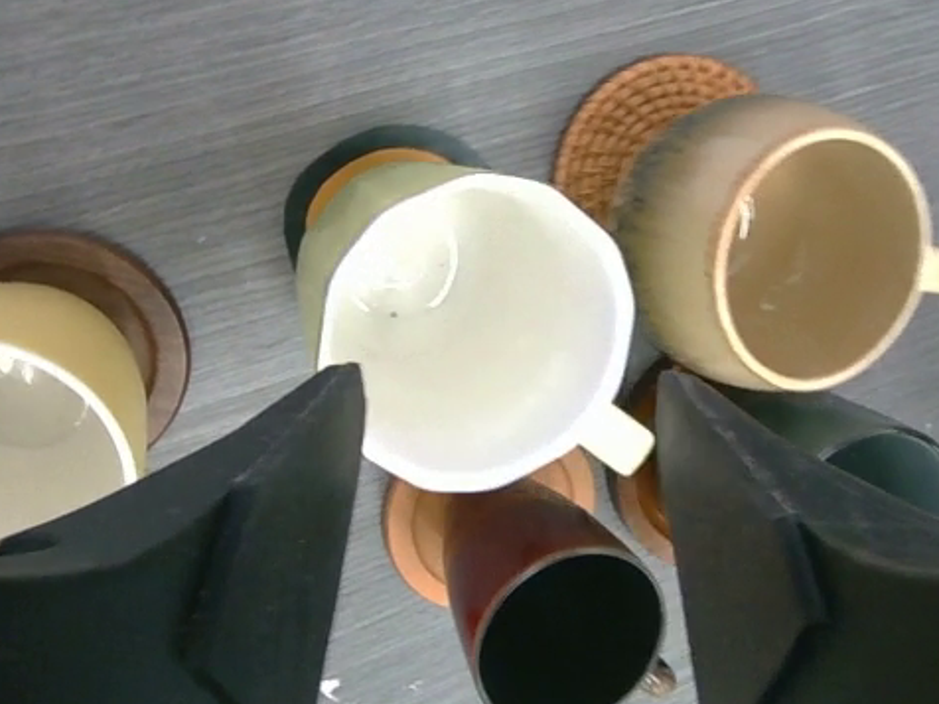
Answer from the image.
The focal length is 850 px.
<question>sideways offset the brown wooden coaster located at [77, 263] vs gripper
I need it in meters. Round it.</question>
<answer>left by 0.14 m</answer>
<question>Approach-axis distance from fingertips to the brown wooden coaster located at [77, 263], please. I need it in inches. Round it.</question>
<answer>approximately 4 in</answer>
